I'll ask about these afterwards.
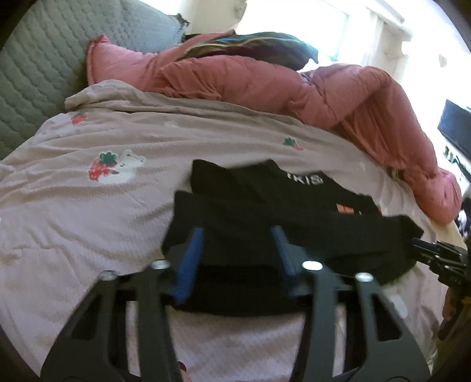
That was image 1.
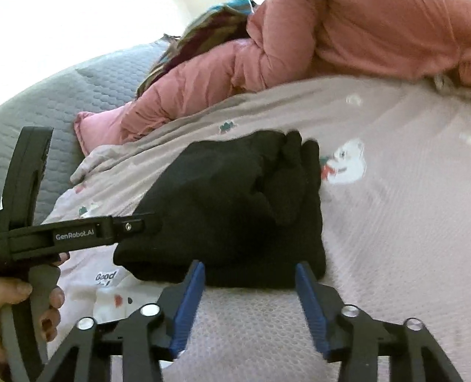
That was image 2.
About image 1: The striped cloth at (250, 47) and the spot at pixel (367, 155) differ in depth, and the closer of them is the striped cloth at (250, 47).
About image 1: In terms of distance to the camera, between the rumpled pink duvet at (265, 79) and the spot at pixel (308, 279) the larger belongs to the rumpled pink duvet at (265, 79).
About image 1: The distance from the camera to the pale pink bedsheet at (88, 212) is 6.6 inches.
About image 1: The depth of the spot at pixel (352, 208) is 11.6 inches.
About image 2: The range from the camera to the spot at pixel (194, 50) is 24.4 inches.
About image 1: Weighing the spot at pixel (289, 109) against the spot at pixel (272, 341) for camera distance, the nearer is the spot at pixel (272, 341).
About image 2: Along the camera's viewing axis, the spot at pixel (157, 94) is 24.4 inches out.
